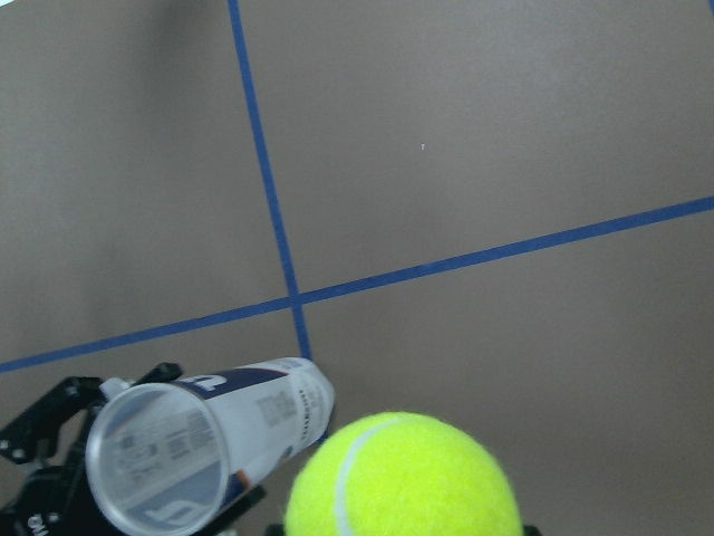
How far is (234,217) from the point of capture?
0.49 metres

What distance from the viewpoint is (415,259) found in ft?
1.46

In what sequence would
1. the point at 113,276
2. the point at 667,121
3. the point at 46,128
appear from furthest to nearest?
the point at 46,128 → the point at 113,276 → the point at 667,121

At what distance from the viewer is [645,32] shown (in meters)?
0.41

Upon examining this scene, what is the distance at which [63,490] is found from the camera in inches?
10.85

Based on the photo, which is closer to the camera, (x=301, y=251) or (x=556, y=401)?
(x=556, y=401)

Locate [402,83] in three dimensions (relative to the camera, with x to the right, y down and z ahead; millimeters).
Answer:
(42, -165, 463)

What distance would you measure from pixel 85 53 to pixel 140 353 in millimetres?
327

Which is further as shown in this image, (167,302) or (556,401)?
(167,302)

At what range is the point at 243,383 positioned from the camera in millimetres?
316

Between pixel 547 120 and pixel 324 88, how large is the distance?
7.89 inches

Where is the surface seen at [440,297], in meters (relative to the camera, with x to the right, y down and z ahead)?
(0.072, 0.026, 0.437)

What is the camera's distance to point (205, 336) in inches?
19.23

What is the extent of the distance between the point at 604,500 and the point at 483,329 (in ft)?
0.51

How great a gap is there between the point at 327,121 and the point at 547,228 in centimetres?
21.7

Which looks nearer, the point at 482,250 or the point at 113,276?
the point at 482,250

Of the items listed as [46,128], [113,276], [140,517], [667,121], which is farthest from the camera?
[46,128]

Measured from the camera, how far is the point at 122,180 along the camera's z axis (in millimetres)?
527

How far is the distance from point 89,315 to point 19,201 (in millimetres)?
156

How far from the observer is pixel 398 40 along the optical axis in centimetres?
46.7

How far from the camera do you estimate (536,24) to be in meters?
0.44

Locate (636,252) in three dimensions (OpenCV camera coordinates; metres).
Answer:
(0.219, -0.011, 0.402)

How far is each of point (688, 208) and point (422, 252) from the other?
0.21m
